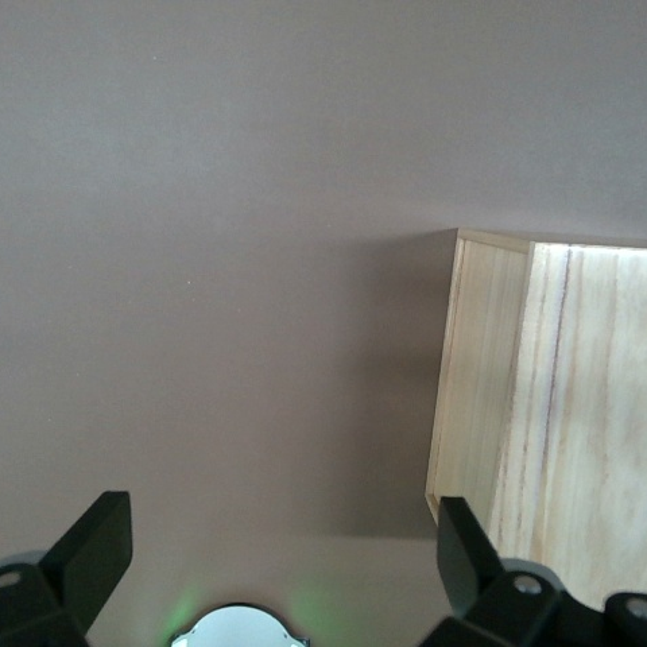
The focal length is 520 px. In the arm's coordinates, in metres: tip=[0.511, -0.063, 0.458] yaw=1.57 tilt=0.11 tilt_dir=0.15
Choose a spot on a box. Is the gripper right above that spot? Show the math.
Box: pixel (597, 419)
Spot straight below the gripper: (303, 305)
Offset right in the picture ≈ 0.246 m
Offset up in the picture ≈ -0.070 m
Picture right, in the arm's axes = (cos(yaw), sin(yaw)) = (cos(1.57), sin(1.57)) = (0.001, 1.000)
Picture up, in the arm's axes = (-sin(yaw), cos(yaw)) = (-1.000, 0.001)
Move = offset right × picture right + offset up × picture up = 0.246 × (0.001, 1.000) + (-0.070) × (-1.000, 0.001) = (0.070, 0.246) m
Target = tip + move = (0.511, -0.063) + (0.070, 0.246) = (0.581, 0.183) m
Distance to move = √(0.070² + 0.246²) = 0.256 m
Lined up (within 0.02 m)? 0.256 ≥ 0.02, so no
